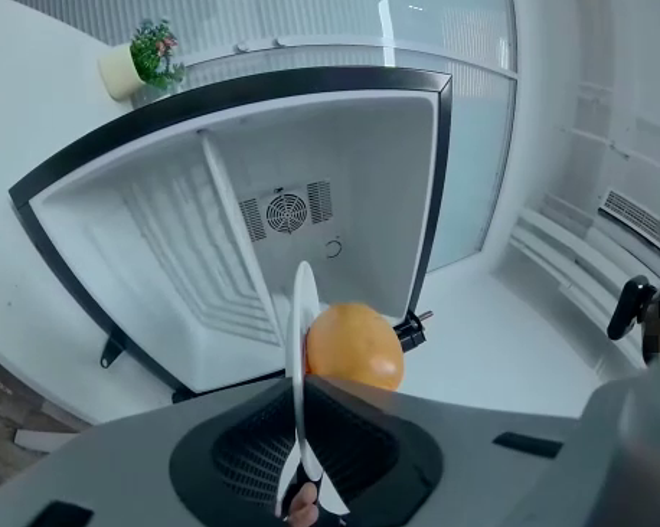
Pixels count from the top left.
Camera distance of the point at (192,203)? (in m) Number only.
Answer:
0.322
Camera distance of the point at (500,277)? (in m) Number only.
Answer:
1.529
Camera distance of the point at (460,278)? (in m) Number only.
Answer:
1.424
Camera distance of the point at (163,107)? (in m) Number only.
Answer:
0.108
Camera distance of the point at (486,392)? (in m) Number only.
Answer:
0.932
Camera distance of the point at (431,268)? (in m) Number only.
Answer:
1.246
